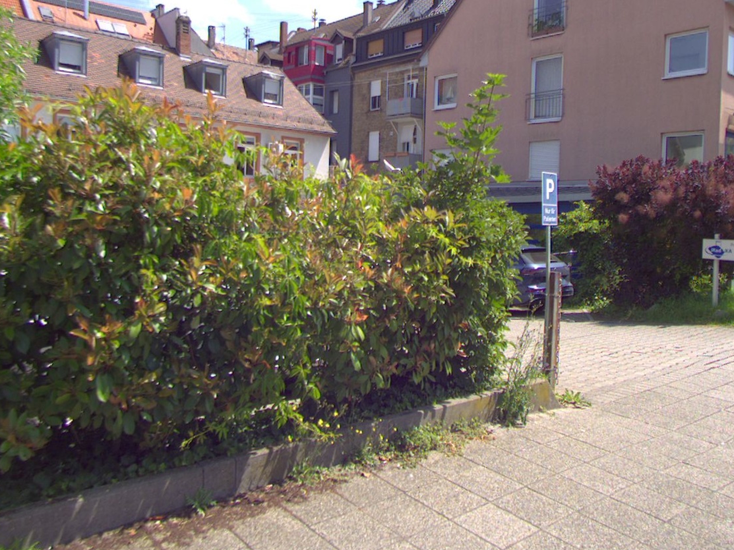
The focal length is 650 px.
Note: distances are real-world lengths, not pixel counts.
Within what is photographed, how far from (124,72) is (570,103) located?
20379mm

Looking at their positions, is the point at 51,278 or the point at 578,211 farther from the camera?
the point at 578,211

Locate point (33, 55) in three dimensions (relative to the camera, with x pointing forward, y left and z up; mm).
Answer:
(5886, 3093, 1959)

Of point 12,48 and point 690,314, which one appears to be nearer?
point 12,48

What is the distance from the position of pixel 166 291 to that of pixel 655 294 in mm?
10704

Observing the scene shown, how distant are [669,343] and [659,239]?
14.7 feet

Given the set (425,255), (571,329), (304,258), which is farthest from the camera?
(571,329)

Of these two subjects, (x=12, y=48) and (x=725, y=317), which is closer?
(x=12, y=48)

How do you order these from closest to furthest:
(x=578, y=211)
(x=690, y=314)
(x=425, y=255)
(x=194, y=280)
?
(x=194, y=280), (x=425, y=255), (x=690, y=314), (x=578, y=211)

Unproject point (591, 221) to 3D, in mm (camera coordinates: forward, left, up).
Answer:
(14753, -5030, 1165)

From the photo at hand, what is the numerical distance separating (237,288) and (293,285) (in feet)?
0.83

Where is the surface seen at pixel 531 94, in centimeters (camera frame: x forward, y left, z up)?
(2215, -562, 596)

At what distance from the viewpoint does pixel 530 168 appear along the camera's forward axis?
73.4 ft

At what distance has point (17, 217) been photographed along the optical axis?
2.42 metres

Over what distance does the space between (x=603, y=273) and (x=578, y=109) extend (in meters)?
7.81

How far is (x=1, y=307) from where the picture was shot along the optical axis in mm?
2589

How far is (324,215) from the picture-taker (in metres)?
3.86

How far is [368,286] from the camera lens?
3.70 m

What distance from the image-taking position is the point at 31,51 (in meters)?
5.95

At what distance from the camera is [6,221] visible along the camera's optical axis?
2539mm

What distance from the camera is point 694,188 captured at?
1102 cm

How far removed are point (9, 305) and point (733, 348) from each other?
24.9ft

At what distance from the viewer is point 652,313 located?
11.1m
